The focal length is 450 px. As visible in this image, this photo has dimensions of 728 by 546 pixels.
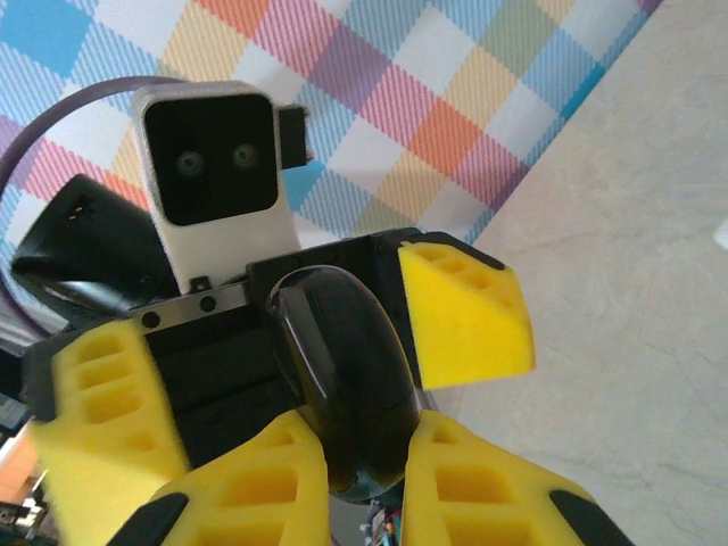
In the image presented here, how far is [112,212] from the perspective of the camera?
220 mm

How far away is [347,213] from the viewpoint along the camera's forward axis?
2.332ft

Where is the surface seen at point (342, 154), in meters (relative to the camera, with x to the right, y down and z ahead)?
(-0.024, -0.181, 0.672)

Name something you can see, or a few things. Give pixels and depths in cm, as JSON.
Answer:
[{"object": "black charging case", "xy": [97, 250], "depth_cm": 21.8}]

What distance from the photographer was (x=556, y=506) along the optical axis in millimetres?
58

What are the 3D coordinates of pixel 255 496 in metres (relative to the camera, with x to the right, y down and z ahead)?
(-0.016, 0.034, 0.068)

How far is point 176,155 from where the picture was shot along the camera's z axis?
0.14m

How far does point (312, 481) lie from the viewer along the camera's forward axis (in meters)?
0.07

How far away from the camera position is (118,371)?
0.11m

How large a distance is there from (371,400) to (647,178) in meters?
0.51

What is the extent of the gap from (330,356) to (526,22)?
70.9cm

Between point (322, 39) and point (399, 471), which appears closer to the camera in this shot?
point (399, 471)

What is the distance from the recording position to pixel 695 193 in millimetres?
408

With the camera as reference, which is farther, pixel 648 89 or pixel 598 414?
pixel 648 89

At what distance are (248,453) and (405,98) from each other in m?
0.65

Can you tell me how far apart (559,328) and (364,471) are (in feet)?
1.46

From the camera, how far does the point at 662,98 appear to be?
499 millimetres

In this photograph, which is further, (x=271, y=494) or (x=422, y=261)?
(x=422, y=261)
